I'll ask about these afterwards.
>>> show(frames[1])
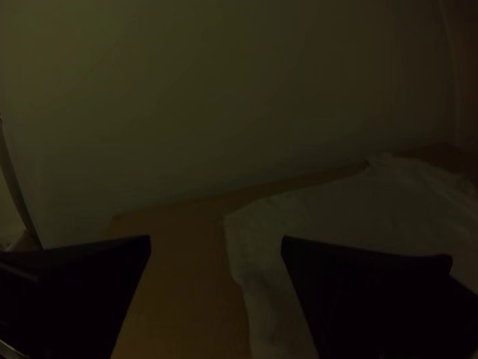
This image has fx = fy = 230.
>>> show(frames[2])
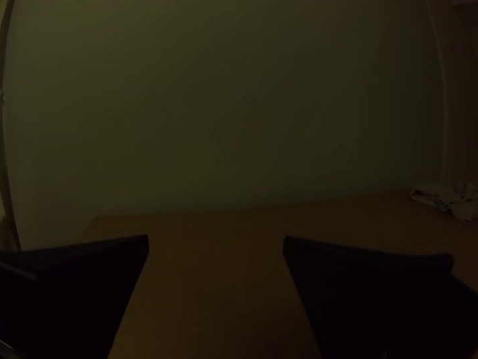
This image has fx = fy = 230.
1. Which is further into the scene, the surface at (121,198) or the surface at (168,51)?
the surface at (121,198)
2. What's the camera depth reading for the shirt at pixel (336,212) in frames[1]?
39.0 cm
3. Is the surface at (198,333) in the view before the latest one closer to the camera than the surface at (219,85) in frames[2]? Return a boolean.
true
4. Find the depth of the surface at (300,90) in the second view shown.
56.3 cm
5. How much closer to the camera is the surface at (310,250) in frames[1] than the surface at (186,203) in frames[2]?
50.4 cm
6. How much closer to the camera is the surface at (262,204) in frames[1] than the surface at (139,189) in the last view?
8.6 cm
